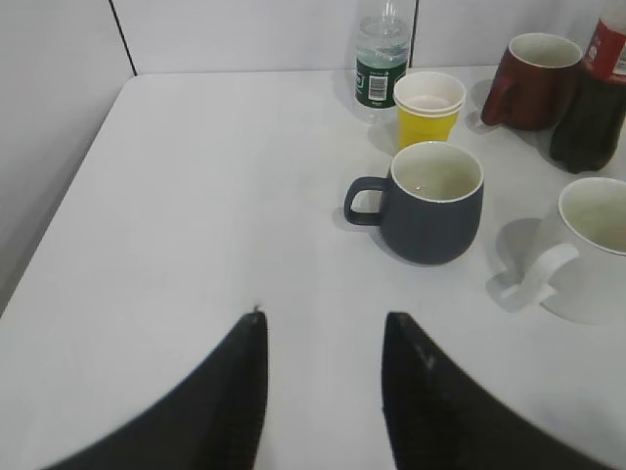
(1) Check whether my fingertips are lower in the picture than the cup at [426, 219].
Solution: yes
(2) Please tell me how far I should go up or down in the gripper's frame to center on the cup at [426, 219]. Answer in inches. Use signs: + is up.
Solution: -2.6
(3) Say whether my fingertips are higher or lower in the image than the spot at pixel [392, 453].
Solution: higher
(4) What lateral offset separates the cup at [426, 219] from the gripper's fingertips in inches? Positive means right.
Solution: +3.5
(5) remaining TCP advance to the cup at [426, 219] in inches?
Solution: 10.6
